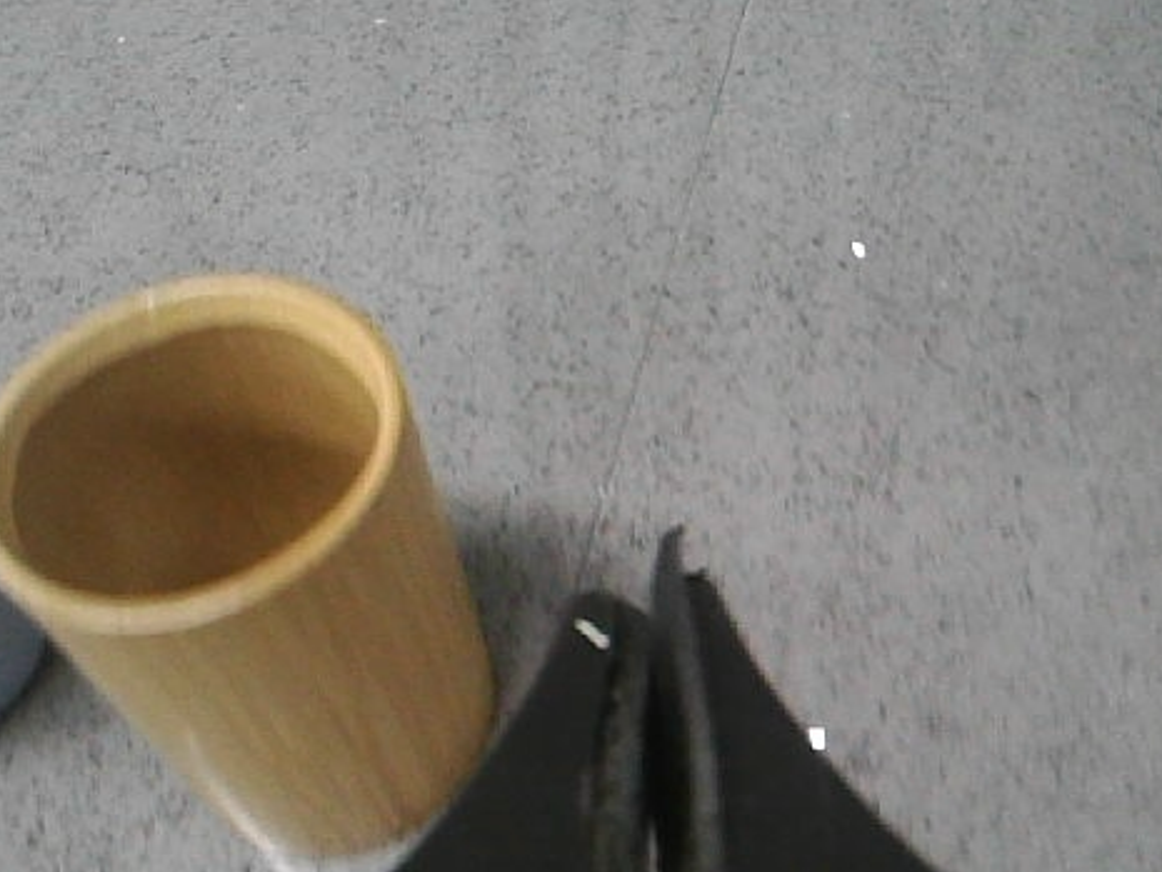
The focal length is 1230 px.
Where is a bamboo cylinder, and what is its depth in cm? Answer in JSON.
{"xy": [198, 493], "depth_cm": 29.0}
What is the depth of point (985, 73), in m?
0.49
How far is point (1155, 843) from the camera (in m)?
0.30
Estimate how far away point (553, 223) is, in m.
0.45
